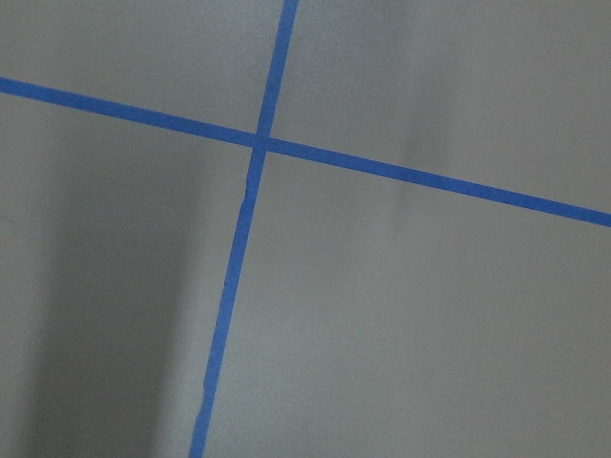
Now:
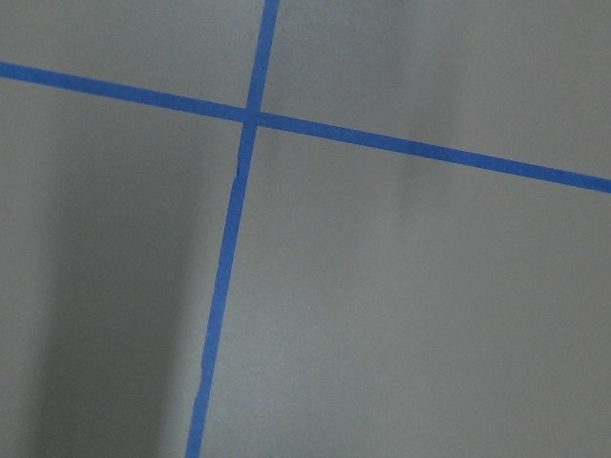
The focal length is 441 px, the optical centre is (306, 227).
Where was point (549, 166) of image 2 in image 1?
[543, 198]
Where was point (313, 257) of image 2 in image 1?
[317, 280]
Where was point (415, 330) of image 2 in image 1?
[413, 353]
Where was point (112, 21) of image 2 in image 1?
[125, 43]
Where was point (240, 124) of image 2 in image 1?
[249, 149]
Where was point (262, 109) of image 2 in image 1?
[271, 135]
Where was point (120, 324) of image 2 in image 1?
[124, 344]
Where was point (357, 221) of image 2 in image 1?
[360, 247]
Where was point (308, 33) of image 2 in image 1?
[319, 63]
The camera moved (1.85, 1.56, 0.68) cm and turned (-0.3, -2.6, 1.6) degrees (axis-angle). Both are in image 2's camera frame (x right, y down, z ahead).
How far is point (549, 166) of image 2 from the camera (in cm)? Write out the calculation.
Match in image 1: (543, 198)
Lens distortion: small
Without the rotation = (543, 198) rotated by (0.3, 2.6, -1.6) degrees = (569, 188)
Parallax in y = 188 - 166 = 22 px
Pixels from centre = 188 - 227 = -39 px
Depth = (focal length · move down - pixels from centre · move ahead) / parallax = (441 · 1.56 - (-39) · 0.68) / 22 = (687.96 - (-26.52)) / 22 = 714.48 / 22 = 32.5 cm
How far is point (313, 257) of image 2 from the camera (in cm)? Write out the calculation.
Match in image 1: (317, 280)
Lens distortion: small
Without the rotation = (317, 280) rotated by (0.3, 2.6, -1.6) degrees = (338, 277)
Parallax in x = 338 - 313 = 25 px
Pixels from centre = 338 - 306 = 32 px
Depth = (focal length · move right - pixels from centre · move ahead) / parallax = (441 · 1.85 - 32 · 0.68) / 25 = (815.85 - 21.76) / 25 = 794.09 / 25 = 31.8 cm
